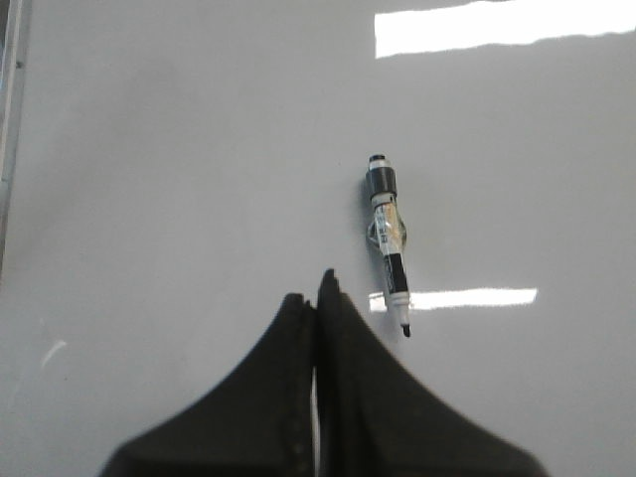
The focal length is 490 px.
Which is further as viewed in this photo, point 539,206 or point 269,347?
point 539,206

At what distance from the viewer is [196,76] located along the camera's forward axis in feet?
1.365

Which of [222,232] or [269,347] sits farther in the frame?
[222,232]

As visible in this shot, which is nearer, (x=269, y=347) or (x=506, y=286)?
(x=269, y=347)

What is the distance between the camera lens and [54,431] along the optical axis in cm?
36.2

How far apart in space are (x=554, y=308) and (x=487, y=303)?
1.90 inches

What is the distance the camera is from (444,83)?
406 millimetres

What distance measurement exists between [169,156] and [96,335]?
0.150 metres

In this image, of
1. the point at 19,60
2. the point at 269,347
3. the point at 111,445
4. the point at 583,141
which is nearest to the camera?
the point at 269,347

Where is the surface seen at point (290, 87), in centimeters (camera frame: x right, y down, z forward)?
(-2.4, -10.8, 41.1)

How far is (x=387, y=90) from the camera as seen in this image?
408 mm

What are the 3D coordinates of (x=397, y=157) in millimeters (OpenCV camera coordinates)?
(64, -48, 394)

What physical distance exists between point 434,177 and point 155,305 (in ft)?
0.789

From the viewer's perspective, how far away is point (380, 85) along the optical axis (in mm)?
409

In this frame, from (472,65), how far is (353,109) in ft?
0.350

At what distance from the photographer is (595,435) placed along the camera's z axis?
13.63 inches

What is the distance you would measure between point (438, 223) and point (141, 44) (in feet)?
0.963

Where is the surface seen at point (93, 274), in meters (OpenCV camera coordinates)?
(-0.176, 0.046, 0.384)

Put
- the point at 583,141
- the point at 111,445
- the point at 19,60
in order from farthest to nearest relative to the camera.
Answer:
the point at 19,60
the point at 583,141
the point at 111,445

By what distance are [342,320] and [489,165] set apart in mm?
322

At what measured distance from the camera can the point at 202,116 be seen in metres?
0.409

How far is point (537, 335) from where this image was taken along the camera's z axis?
0.362 m

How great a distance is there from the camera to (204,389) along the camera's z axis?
1.189 ft
